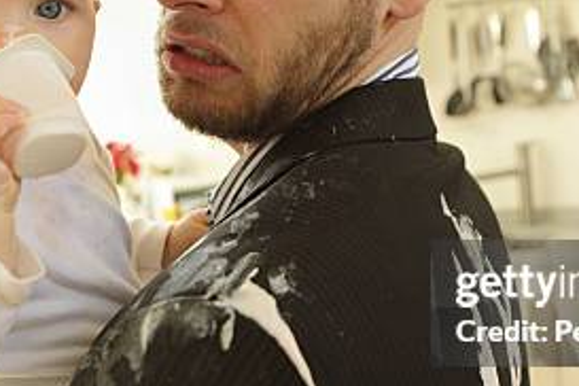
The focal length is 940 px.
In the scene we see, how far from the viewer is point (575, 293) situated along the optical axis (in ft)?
4.74

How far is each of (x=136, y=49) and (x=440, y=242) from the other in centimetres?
285

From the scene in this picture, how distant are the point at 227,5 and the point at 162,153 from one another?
3125mm

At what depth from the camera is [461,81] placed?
3.54 meters

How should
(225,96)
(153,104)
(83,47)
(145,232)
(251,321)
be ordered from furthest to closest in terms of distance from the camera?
(153,104) → (145,232) → (83,47) → (225,96) → (251,321)

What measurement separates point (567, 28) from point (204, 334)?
3.13 metres

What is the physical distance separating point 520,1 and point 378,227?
3019mm

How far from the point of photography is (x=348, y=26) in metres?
0.75

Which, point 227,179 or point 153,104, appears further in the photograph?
point 153,104

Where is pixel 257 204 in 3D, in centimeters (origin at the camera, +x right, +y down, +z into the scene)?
(-2, 1, 64)

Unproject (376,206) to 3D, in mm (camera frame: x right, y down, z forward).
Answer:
(59, 9, 631)

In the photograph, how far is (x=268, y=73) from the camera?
0.72 m

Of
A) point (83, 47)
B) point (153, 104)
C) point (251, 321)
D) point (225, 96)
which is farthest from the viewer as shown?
point (153, 104)

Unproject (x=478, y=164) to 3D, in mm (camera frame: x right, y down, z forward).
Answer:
(722, -110, 3563)

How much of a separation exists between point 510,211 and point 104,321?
2.87 metres

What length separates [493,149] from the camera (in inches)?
139

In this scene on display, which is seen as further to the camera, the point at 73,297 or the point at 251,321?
the point at 73,297

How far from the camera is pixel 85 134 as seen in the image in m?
0.69

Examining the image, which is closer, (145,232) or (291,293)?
(291,293)

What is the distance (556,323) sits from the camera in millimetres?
1765

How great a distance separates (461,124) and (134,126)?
1.28 metres

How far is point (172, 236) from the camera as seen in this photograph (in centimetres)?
98

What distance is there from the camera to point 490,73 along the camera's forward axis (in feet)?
11.5
